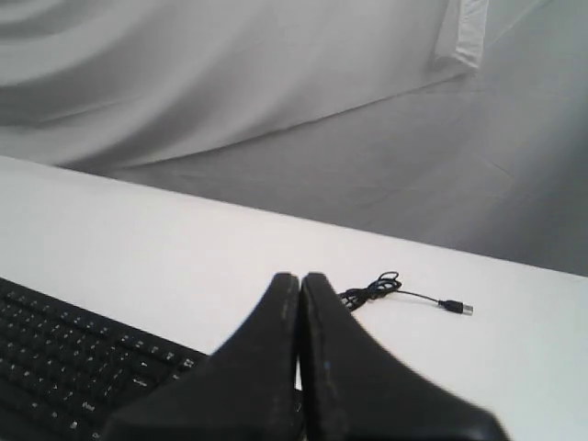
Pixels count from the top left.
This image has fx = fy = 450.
Relative to the gripper's current aim, how far over and up or down is the keyboard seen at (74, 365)? Answer in cm.

left by 20.8 centimetres; down by 22.6 centimetres

how much further does the gripper need to advance to be level with the keyboard
Answer in cm.

around 25.8 centimetres

